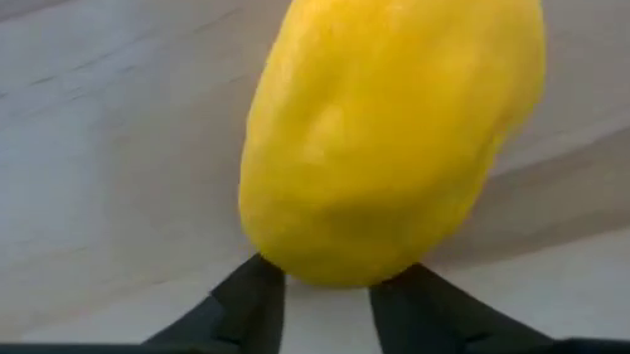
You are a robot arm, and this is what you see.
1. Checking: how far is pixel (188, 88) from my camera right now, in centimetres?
Maybe 9.8 centimetres.
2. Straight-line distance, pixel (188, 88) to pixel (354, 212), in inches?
Just about 2.0 inches.
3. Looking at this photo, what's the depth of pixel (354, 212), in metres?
0.076 metres, roughly.
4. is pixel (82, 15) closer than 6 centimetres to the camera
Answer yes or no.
no
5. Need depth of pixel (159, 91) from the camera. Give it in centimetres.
About 9.7 centimetres.
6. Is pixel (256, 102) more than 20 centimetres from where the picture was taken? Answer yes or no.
no
